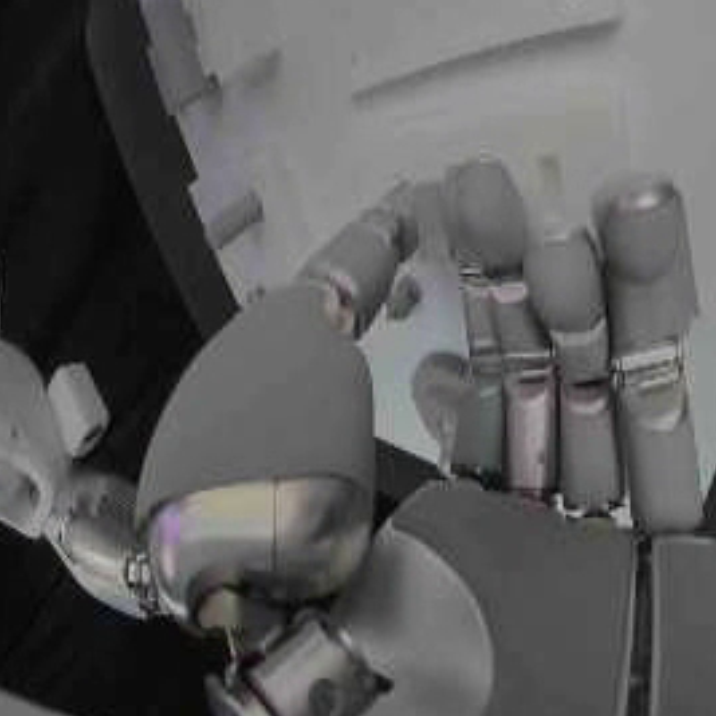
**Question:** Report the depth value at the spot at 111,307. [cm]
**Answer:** 84.6

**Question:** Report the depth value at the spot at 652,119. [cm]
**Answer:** 7.8

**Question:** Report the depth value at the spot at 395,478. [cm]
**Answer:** 37.4

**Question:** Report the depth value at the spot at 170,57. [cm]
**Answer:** 17.4

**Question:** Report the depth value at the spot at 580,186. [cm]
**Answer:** 9.8

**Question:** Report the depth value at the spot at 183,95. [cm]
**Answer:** 18.4

